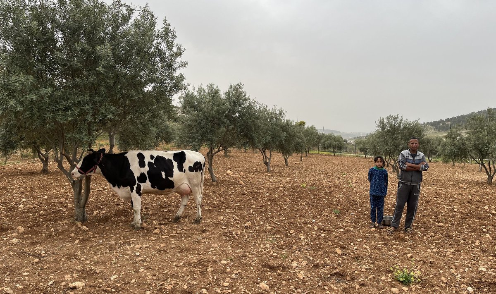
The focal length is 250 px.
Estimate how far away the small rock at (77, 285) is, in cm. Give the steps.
Endpoints: (68, 285), (84, 284)
True span ≈ 35.1 cm
Span in the image = √((84 - 68)² + (285 - 284)²) = 16 px
Distance from the camera = focal length · true span / span in the image = 250 · 35.1 / 16 = 548.4 cm
